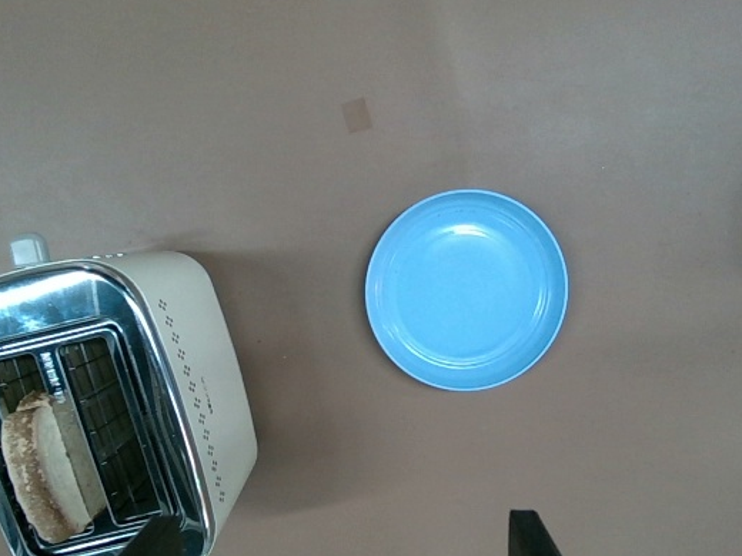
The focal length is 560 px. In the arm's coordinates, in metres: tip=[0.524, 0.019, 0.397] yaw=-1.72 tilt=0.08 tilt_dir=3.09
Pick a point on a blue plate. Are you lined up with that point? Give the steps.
Blue plate: pixel (467, 273)
Where the gripper would land: (370, 312)
Gap right in the picture ≈ 0.097 m
Gap up in the picture ≈ 0.036 m
Picture right, in the arm's axes = (cos(yaw), sin(yaw)) = (cos(-1.72), sin(-1.72)) = (-0.149, -0.989)
Picture up, in the arm's axes = (-sin(yaw), cos(yaw)) = (0.989, -0.149)
Move = gap right · picture right + gap up · picture up = 0.097 · (-0.149, -0.989) + 0.036 · (0.989, -0.149) = (0.021, -0.101) m
Goal = tip + move = (0.524, 0.019) + (0.021, -0.101) = (0.545, -0.082) m
Distance to move = √(0.021² + (-0.101)²) = 0.103 m
Lined up (within 0.02 m)? 0.103 ≥ 0.02, so no
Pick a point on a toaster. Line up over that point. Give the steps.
Toaster: pixel (114, 334)
Where the gripper would land: (370, 312)
Gap right in the picture ≈ -0.174 m
Gap up in the picture ≈ 0.016 m (measured in the arm's xy plane; from this camera angle, the point appears below the landing spot)
Picture right, in the arm's axes = (cos(yaw), sin(yaw)) = (cos(-1.72), sin(-1.72)) = (-0.149, -0.989)
Picture up, in the arm's axes = (-sin(yaw), cos(yaw)) = (0.989, -0.149)
Move = gap right · picture right + gap up · picture up = -0.174 · (-0.149, -0.989) + 0.016 · (0.989, -0.149) = (0.042, 0.170) m
Goal = tip + move = (0.524, 0.019) + (0.042, 0.170) = (0.566, 0.189) m
Distance to move = √(0.042² + 0.170²) = 0.175 m
Lined up to begin with (within 0.02 m)? 0.175 ≥ 0.02, so no
